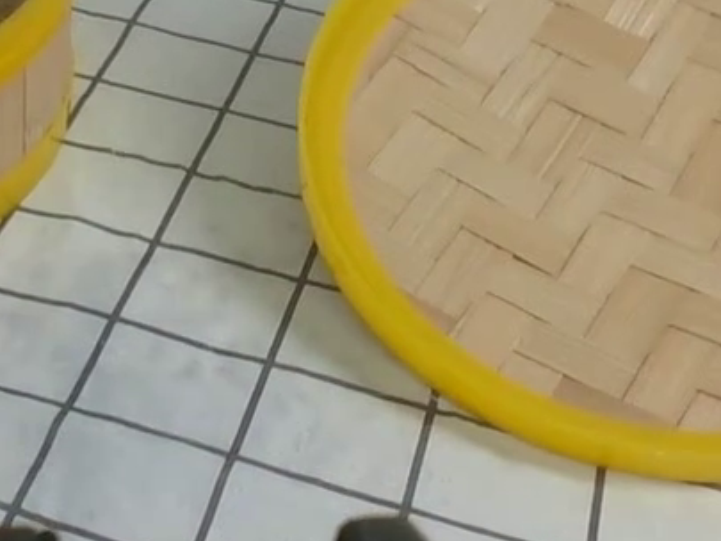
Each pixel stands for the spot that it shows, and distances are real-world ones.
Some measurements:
**Question:** what is distance between pixel column 442, row 66 and pixel column 216, row 177
Roughly is fine.
**Answer:** About 84 mm.

**Question:** Determine whether pixel column 216, row 177 is positioned at a distance of less than 400 mm from the camera. (Y/N)
**Answer:** N.

**Question:** need distance pixel column 456, row 470 to pixel column 627, row 107
Roughly is fine.
**Answer:** About 142 mm.

**Question:** Measure pixel column 403, row 490 to pixel column 351, row 267, straight line. Roughly is fine.
**Answer:** About 64 mm.

